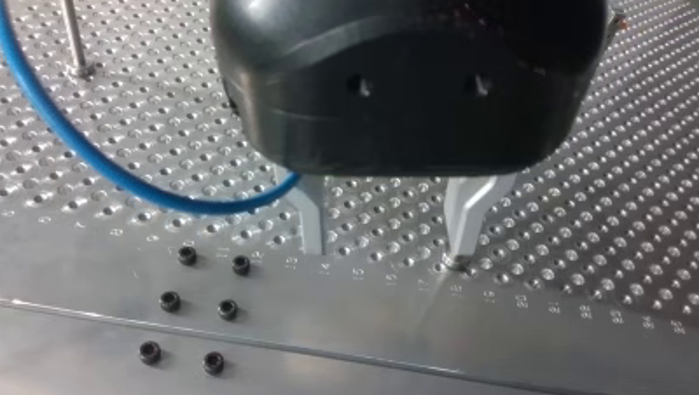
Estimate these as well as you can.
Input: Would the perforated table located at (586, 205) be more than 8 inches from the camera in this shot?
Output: Yep
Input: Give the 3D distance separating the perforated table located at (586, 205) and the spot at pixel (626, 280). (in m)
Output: ~0.067 metres
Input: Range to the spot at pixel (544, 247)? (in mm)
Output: ~357 millimetres
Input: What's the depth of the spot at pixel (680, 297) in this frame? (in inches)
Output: ~13.6 inches
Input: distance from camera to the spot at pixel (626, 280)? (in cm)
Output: ~34.7 centimetres
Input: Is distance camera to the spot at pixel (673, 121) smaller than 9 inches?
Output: Nope
